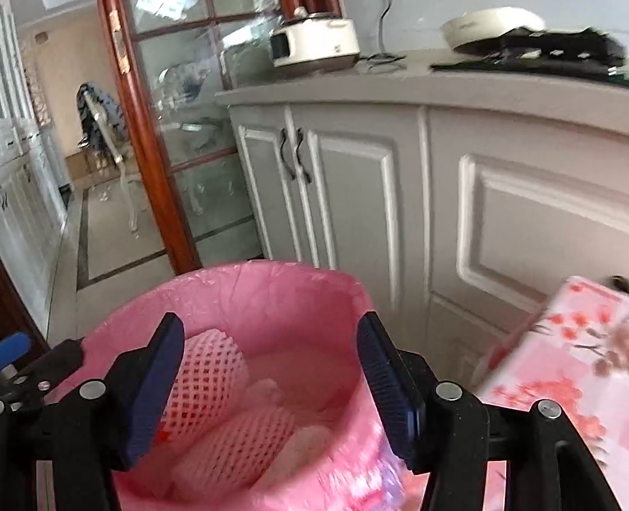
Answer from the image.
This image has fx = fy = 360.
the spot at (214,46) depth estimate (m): 1.11
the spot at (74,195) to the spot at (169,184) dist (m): 3.60
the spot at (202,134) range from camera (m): 1.21
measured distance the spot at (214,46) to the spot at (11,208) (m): 1.32
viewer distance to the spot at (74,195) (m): 3.72
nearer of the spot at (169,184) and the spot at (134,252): spot at (169,184)
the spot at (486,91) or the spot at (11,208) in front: spot at (486,91)
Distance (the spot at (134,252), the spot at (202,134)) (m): 1.14
